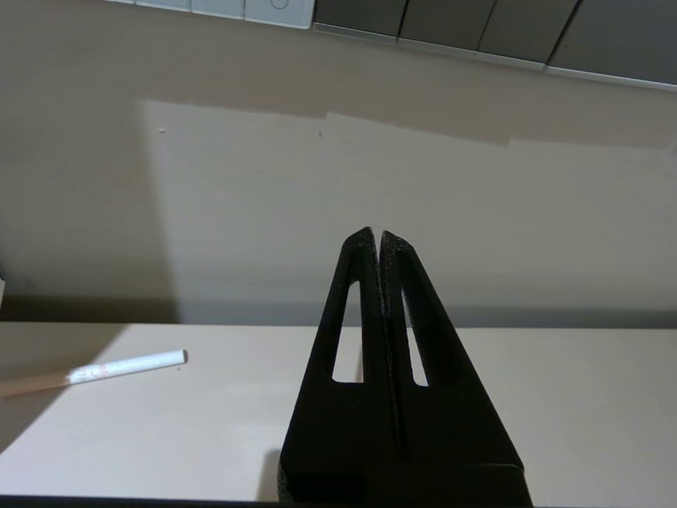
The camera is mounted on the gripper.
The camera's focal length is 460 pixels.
**Question:** Determine whether pixel column 651, row 248 is positioned farther from the camera than pixel column 233, row 103. True or false?
**Answer:** True

**Question:** how far is pixel column 206, row 128 from pixel column 233, row 103 in real life
**Answer:** Approximately 1.7 centimetres

**Question:** Work out whether pixel column 448, row 63 or pixel column 233, row 406 is the more distant one.
**Answer:** Pixel column 233, row 406

